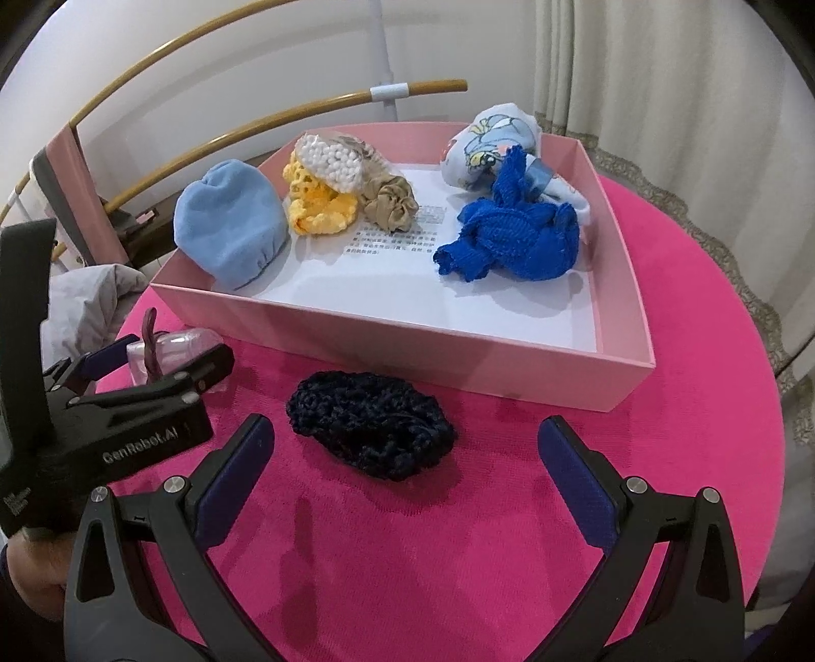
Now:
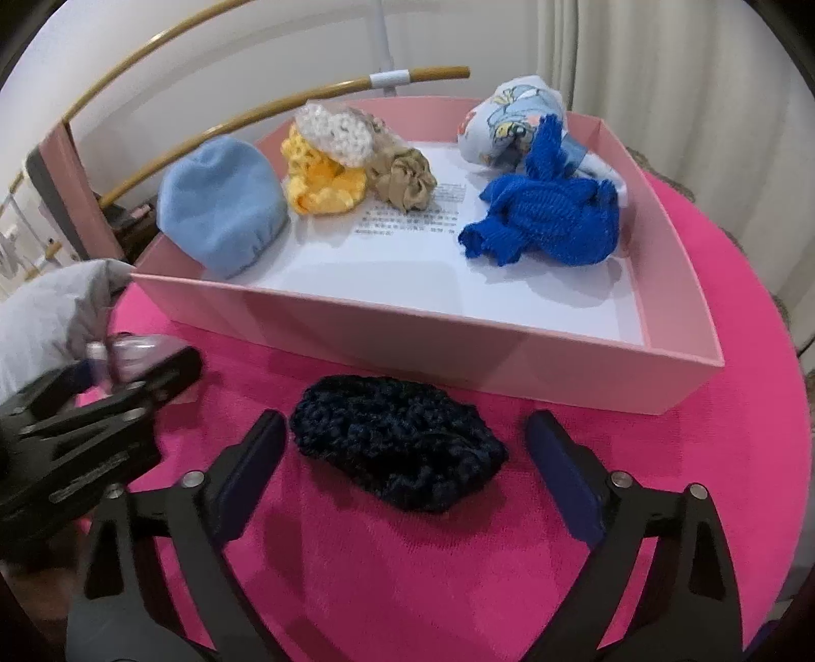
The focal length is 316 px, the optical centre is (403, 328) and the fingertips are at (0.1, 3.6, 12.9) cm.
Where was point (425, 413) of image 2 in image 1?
[392, 400]
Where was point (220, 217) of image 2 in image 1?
[229, 235]
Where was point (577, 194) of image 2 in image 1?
[535, 218]
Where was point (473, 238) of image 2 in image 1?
[445, 257]
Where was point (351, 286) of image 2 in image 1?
[342, 299]
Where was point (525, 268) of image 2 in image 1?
[491, 283]
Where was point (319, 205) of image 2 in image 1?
[316, 227]
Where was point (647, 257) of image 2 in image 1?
[605, 271]
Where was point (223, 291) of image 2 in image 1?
[233, 302]
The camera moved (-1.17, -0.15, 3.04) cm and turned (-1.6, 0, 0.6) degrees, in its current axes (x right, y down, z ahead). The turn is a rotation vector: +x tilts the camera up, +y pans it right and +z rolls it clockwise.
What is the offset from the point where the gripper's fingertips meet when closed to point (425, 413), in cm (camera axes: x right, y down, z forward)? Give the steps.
Match in image 1: (392, 400)
Lens distortion: small
Without the rotation = (392, 400) rotated by (1.6, 0, -0.6) degrees = (393, 391)
Disparity in x = 393 − 425 = -32 px
Pixels from centre = 393 − 403 = -10 px
Depth = (focal length × move right − pixels from centre × move ahead) / disparity = (316 × (-1.17) − (-10) × 3.04) / (-32) = (-369.72 − (-30.4)) / (-32) = -339.32 / (-32) = 10.6 cm
Right of the camera = (x − centre x) × depth / focal length = (425 − 403) × 10.6 / 316 = 0.7 cm
Down from the camera = (y − centre y) × depth / focal length = (413 − 328) × 10.6 / 316 = 2.9 cm
Offset = (right, down, depth) − fingertips = (0.7, 2.9, 10.6) − (0.1, 3.6, 12.9) = (0.6, -0.7, -2.3) cm
Is that point where the fingertips would close? maybe
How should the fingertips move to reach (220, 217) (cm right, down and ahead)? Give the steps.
Match in image 1: (229, 235)
Lens distortion: too large to triangulate
Depth by eye ≈ 17.0 cm
Right of the camera ≈ -11.9 cm
Down from the camera ≈ -7.2 cm
Offset = (right, down, depth) − fingertips = (-11.9, -7.2, 17.0) − (0.1, 3.6, 12.9) = (-12.0, -10.8, 4.1) cm
Is that point where the fingertips would close? no
